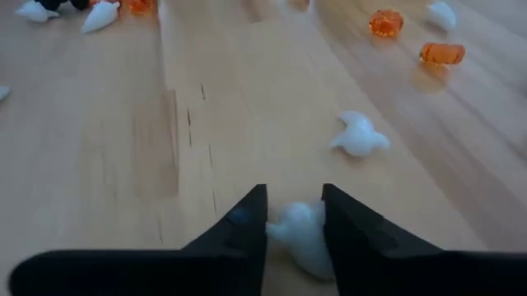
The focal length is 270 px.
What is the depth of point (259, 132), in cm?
12.7
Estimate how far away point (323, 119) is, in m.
0.131
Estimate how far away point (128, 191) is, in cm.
10.8
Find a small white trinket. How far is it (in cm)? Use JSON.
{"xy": [359, 139], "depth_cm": 12.2}
